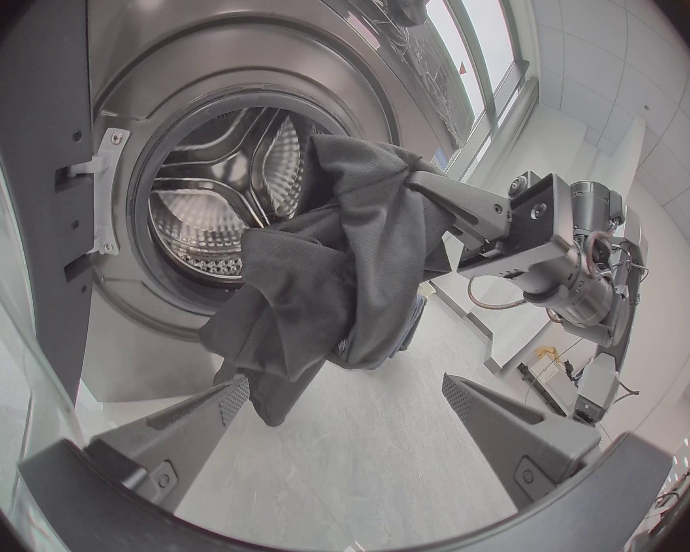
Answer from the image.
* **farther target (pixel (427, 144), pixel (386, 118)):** pixel (427, 144)
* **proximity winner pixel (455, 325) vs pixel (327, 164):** pixel (327, 164)
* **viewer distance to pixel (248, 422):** 16.4 inches
